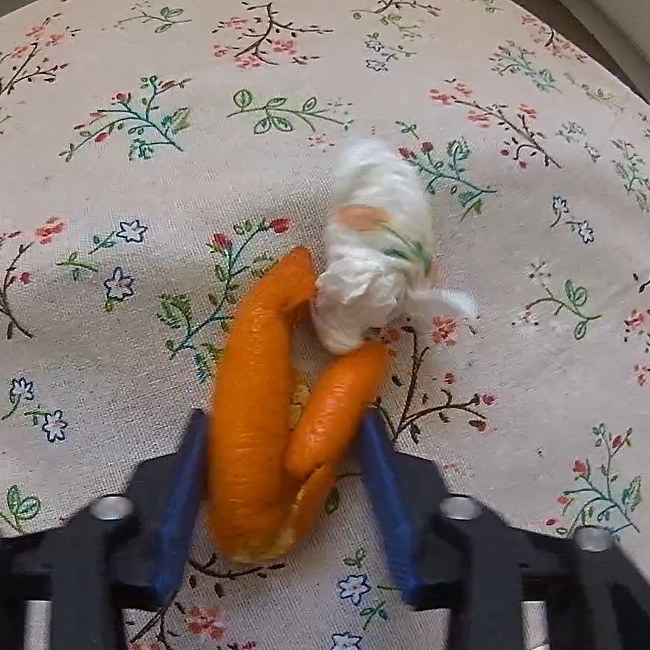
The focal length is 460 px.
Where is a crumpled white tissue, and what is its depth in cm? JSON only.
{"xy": [375, 265], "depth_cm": 11.8}
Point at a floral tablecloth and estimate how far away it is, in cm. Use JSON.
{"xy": [67, 197], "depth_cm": 14.0}
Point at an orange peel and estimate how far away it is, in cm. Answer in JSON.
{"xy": [253, 405], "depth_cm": 10.8}
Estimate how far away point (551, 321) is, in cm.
14.4
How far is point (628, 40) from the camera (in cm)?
59.4
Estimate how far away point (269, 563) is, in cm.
11.3
